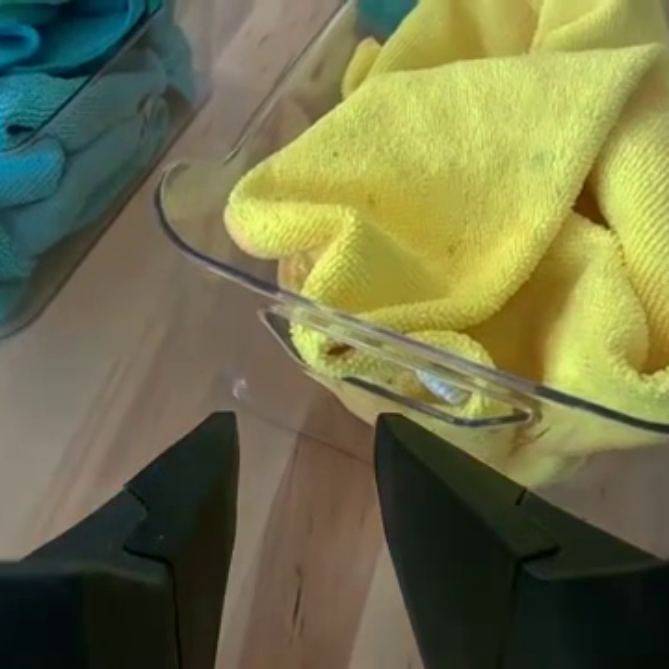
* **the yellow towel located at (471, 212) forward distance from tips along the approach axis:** 10 cm
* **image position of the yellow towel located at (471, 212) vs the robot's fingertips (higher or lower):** higher
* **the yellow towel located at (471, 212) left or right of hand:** right
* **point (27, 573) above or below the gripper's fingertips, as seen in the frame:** below
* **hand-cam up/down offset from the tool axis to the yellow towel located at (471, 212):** up: 3 cm
